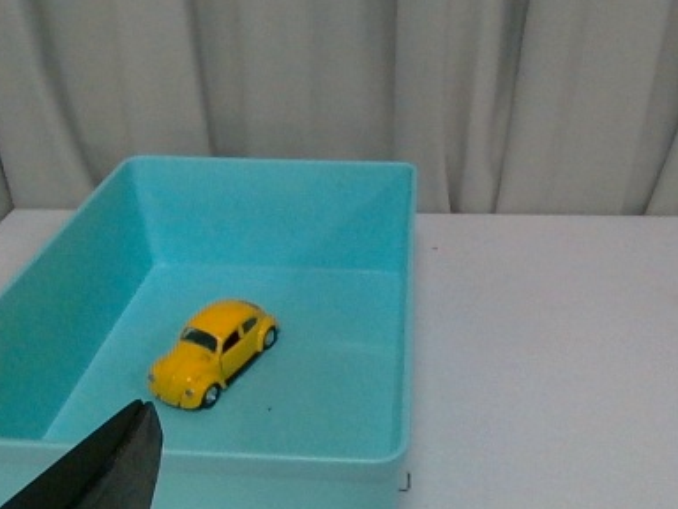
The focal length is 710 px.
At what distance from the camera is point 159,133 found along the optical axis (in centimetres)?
63.4

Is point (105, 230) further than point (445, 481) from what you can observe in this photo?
Yes

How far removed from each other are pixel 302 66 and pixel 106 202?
0.666 feet

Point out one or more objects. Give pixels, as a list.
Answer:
- bin (396, 354)

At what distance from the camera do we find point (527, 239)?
0.679 meters

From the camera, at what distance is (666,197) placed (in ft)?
2.155

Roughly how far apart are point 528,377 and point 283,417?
0.580 feet

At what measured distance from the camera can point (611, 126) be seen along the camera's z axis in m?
0.615

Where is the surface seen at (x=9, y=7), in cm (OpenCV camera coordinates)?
(-26.7, -20.1, 58.2)

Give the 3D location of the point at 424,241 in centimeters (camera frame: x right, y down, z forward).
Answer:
(8.3, -1.3, 68.1)

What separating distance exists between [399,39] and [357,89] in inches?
2.39

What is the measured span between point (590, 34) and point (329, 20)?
0.714ft

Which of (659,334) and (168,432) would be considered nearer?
(168,432)

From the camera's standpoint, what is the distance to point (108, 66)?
0.621 meters

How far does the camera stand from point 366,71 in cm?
60.8

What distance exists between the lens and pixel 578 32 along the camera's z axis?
57.4cm

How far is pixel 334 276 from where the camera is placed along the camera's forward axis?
608 millimetres

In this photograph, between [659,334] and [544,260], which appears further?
[544,260]
